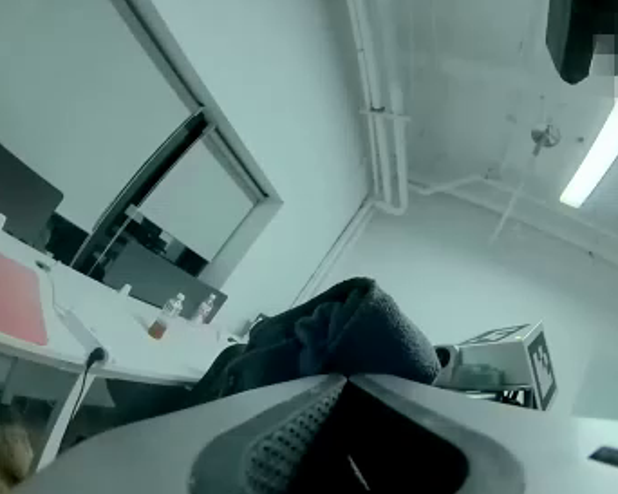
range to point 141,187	1.31 meters
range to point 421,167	3.06 meters
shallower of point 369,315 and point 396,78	point 369,315
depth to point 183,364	0.99 meters
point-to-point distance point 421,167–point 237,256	2.44 meters
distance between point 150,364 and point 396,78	2.03 meters
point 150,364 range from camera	0.82 meters
